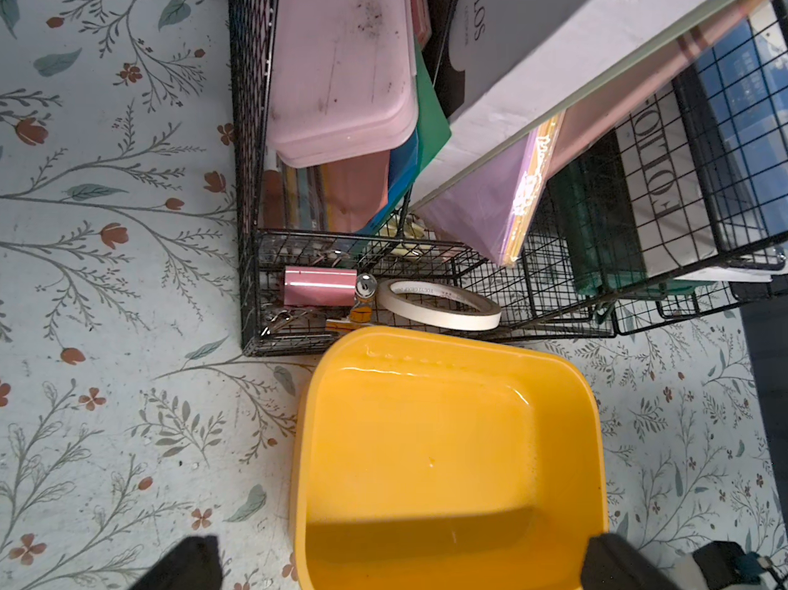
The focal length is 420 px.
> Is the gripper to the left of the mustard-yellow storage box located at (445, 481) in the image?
Yes
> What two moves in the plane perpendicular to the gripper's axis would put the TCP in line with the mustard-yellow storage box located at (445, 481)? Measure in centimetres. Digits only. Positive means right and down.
(4.0, 17.2)
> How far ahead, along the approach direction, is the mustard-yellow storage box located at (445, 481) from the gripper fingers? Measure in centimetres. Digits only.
18.0
